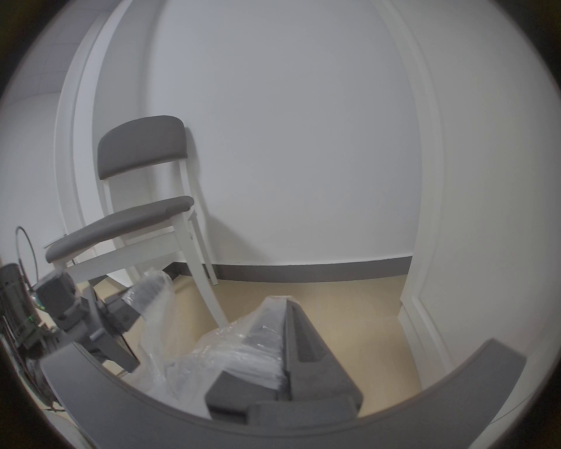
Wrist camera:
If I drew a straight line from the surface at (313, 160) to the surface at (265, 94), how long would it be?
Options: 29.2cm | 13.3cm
29.2cm

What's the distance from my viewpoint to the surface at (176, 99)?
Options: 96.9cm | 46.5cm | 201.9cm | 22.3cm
46.5cm

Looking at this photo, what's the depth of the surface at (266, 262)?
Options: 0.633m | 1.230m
0.633m

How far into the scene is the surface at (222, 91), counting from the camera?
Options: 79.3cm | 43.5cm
43.5cm

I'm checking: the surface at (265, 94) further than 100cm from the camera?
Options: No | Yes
No

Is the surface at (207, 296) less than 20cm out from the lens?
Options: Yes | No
No

